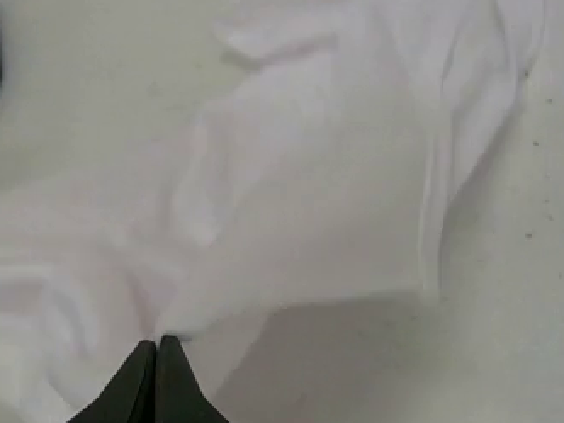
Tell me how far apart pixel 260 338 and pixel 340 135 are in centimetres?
12.2

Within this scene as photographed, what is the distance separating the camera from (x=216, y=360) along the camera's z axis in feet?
1.256

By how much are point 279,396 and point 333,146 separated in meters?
0.140

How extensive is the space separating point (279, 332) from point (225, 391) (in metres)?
0.047

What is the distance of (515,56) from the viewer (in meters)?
0.362

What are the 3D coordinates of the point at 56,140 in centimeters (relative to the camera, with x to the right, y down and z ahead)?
(-19.6, -6.2, 56.7)

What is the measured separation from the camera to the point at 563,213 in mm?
325

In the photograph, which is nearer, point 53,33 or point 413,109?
point 413,109

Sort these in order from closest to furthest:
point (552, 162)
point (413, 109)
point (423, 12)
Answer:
point (552, 162) → point (413, 109) → point (423, 12)

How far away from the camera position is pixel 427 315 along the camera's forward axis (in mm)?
338

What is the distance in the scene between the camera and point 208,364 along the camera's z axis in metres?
0.383

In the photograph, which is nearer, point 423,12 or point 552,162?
point 552,162

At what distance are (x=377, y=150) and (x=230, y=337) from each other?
13.2 cm

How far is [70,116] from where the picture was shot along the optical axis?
1.863 feet

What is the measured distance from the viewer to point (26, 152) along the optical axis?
58.6cm

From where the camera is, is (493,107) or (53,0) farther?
(53,0)

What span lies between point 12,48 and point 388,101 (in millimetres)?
457

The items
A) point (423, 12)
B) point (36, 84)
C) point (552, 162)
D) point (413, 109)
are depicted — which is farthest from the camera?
point (36, 84)

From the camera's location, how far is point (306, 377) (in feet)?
1.170

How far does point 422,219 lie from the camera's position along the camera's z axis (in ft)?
1.142

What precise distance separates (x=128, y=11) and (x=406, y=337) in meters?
0.387

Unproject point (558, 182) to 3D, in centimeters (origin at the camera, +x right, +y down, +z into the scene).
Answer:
(12.6, -1.2, 33.2)

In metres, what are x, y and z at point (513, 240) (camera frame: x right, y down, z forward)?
(0.107, 0.014, 0.331)
